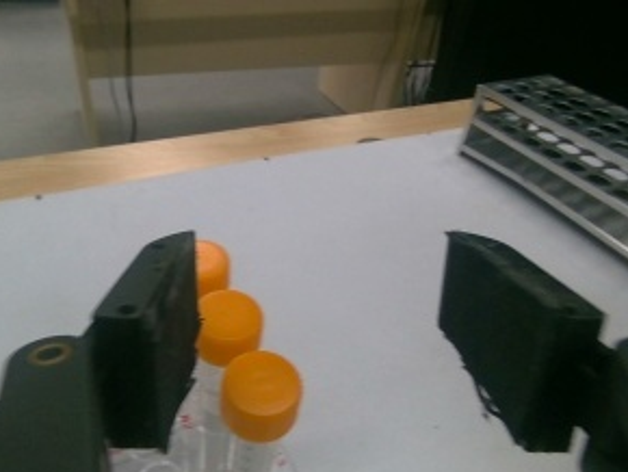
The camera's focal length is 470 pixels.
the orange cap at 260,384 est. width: 1.9 cm
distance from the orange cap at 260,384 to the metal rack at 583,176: 38.3 cm
